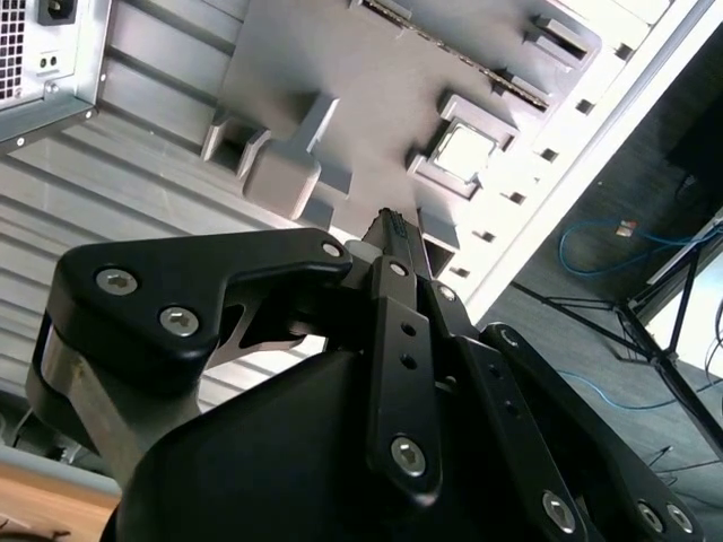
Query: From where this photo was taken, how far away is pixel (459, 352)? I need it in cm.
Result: I'd say 10.1 cm.
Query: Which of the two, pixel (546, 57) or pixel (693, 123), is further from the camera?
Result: Pixel (693, 123) is more distant.
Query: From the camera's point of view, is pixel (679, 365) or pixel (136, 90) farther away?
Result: pixel (679, 365)
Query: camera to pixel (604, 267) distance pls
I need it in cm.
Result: Looks like 136.1 cm.
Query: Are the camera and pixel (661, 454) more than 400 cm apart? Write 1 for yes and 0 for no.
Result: 0
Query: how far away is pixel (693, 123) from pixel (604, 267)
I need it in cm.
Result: Straight line: 44.6 cm.
